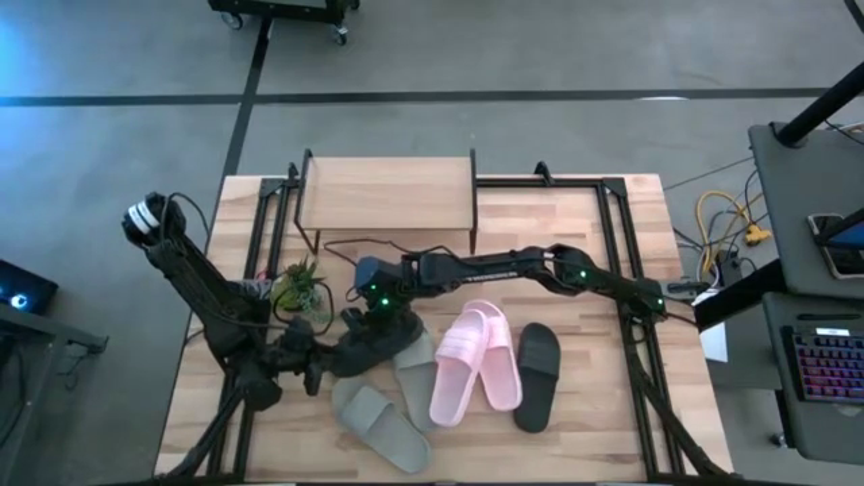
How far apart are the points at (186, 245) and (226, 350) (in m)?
0.209
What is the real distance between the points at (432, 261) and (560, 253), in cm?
23.4
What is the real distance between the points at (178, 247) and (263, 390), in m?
0.280
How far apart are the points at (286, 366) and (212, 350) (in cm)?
13.8
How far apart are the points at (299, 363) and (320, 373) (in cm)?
7.0
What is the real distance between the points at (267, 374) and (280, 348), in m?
0.077
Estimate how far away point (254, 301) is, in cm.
93.4
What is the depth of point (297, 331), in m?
0.823
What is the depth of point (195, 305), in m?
0.734
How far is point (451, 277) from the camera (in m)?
0.768
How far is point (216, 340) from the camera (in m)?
0.750
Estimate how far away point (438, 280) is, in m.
0.770
